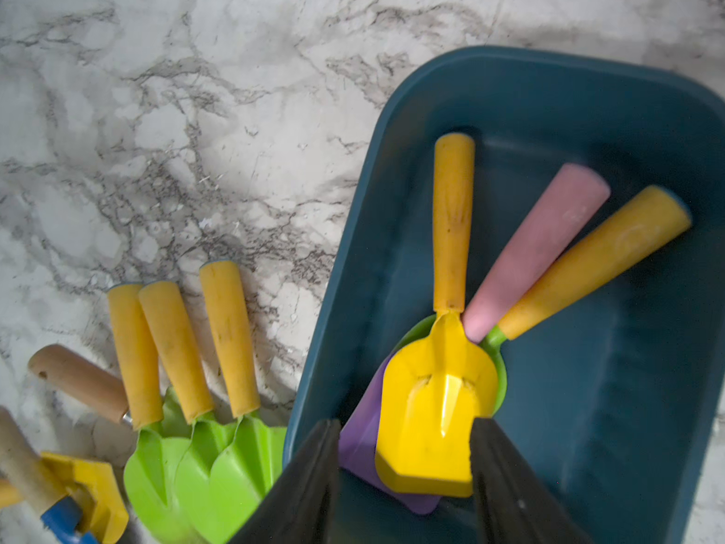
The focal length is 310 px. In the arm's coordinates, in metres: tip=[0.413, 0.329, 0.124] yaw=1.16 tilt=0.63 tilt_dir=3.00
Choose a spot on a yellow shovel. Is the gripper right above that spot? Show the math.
Yellow shovel: pixel (436, 411)
Going straight down, the gripper lands at: (424, 386)
Error right in the picture ≈ 0.006 m
Error up in the picture ≈ -0.013 m
Picture right, in the arm's axes = (cos(yaw), sin(yaw)) = (cos(1.16), sin(1.16)) = (0.399, 0.917)
Picture up, in the arm's axes = (-sin(yaw), cos(yaw)) = (-0.917, 0.399)
Move = error right × picture right + error up × picture up = 0.006 × (0.399, 0.917) + (-0.013) × (-0.917, 0.399) = (0.014, 0.000) m
New position = tip + move = (0.413, 0.329) + (0.014, 0.000) = (0.427, 0.329) m
Distance to move = √(0.014² + 0.000²) = 0.014 m
Lined up (within 0.02 m)? 0.014 < 0.02, so yes
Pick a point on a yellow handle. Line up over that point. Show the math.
Yellow handle: pixel (596, 262)
Going straight down, the gripper lands at: (424, 386)
Error right in the picture ≈ 0.086 m
Error up in the picture ≈ 0.059 m
Picture right, in the arm's axes = (cos(yaw), sin(yaw)) = (cos(1.16), sin(1.16)) = (0.399, 0.917)
Picture up, in the arm's axes = (-sin(yaw), cos(yaw)) = (-0.917, 0.399)
Move = error right × picture right + error up × picture up = 0.086 × (0.399, 0.917) + 0.059 × (-0.917, 0.399) = (-0.020, 0.102) m
New position = tip + move = (0.413, 0.329) + (-0.020, 0.102) = (0.393, 0.431) m
Distance to move = √((-0.020)² + 0.102²) = 0.104 m
Lined up to begin with (within 0.02 m)? 0.104 ≥ 0.02, so no
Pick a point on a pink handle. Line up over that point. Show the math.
Pink handle: pixel (537, 247)
Going straight down, the gripper lands at: (424, 386)
Error right in the picture ≈ 0.059 m
Error up in the picture ≈ 0.066 m
Picture right, in the arm's axes = (cos(yaw), sin(yaw)) = (cos(1.16), sin(1.16)) = (0.399, 0.917)
Picture up, in the arm's axes = (-sin(yaw), cos(yaw)) = (-0.917, 0.399)
Move = error right × picture right + error up × picture up = 0.059 × (0.399, 0.917) + 0.066 × (-0.917, 0.399) = (-0.037, 0.080) m
New position = tip + move = (0.413, 0.329) + (-0.037, 0.080) = (0.376, 0.409) m
Distance to move = √((-0.037)² + 0.080²) = 0.088 m
Lined up to begin with (within 0.02 m)? 0.088 ≥ 0.02, so no
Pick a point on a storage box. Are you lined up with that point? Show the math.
Storage box: pixel (672, 373)
Going straight down, the gripper lands at: (424, 386)
Error right in the picture ≈ 0.109 m
Error up in the picture ≈ 0.012 m
Picture right, in the arm's axes = (cos(yaw), sin(yaw)) = (cos(1.16), sin(1.16)) = (0.399, 0.917)
Picture up, in the arm's axes = (-sin(yaw), cos(yaw)) = (-0.917, 0.399)
Move = error right × picture right + error up × picture up = 0.109 × (0.399, 0.917) + 0.012 × (-0.917, 0.399) = (0.032, 0.105) m
New position = tip + move = (0.413, 0.329) + (0.032, 0.105) = (0.445, 0.434) m
Distance to move = √(0.032² + 0.105²) = 0.110 m
Lined up (within 0.02 m)? 0.110 ≥ 0.02, so no
